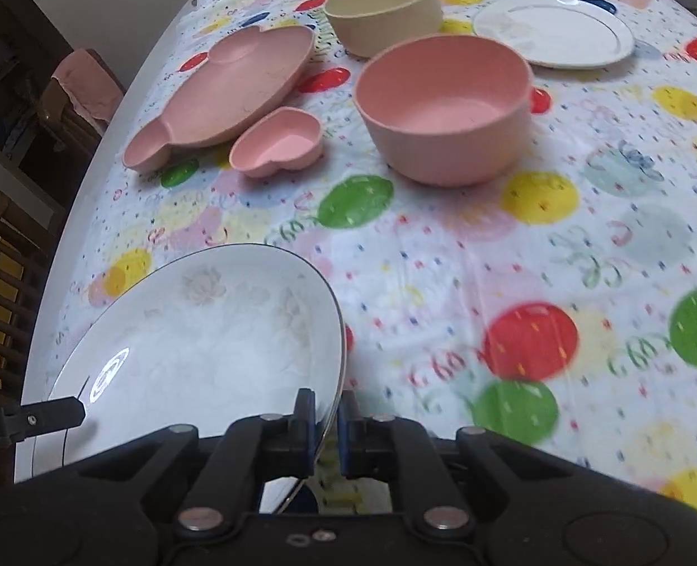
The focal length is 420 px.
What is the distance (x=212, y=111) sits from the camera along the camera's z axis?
0.39 meters

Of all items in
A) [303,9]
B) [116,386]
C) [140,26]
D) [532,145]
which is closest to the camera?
[116,386]

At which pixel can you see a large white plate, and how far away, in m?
(205,334), 0.194 m

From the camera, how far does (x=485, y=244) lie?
0.738 feet

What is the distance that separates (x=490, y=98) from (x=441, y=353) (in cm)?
18.6

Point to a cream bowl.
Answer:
[384,10]

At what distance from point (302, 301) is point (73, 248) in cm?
33.8

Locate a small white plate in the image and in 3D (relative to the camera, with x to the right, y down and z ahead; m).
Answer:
[555, 30], at (0.200, -0.242, 0.309)

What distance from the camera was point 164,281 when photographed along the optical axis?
20.6 centimetres

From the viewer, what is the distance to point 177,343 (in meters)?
0.20

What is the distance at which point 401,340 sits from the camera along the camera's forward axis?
0.21 meters

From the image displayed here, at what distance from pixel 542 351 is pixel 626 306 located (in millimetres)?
54

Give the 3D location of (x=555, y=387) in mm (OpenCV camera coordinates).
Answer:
(99, 48, 176)

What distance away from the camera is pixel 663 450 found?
14.2 centimetres

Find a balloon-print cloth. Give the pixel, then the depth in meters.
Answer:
(529, 268), 0.210 meters

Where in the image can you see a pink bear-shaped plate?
(234, 88)

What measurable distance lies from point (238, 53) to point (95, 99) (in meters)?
0.84

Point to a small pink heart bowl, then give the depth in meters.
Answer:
(277, 142), 0.328 meters

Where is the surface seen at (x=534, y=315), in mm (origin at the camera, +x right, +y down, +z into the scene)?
(94, 15, 196)

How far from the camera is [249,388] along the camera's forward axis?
17.5 centimetres

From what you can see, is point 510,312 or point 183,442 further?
point 510,312

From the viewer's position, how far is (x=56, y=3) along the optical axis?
31.96 inches
